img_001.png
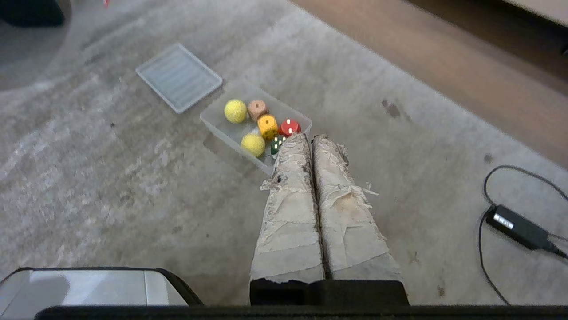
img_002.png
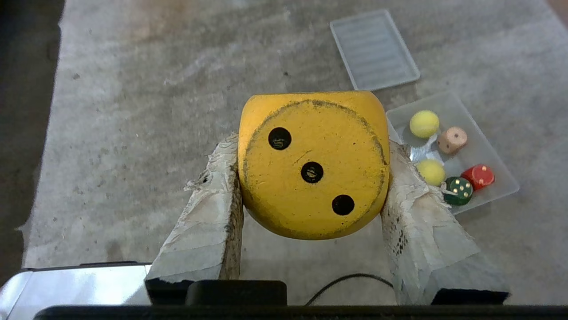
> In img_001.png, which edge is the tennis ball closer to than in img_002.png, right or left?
left
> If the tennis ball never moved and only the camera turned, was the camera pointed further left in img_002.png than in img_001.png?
yes
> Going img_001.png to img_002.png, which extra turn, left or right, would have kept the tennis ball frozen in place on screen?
right
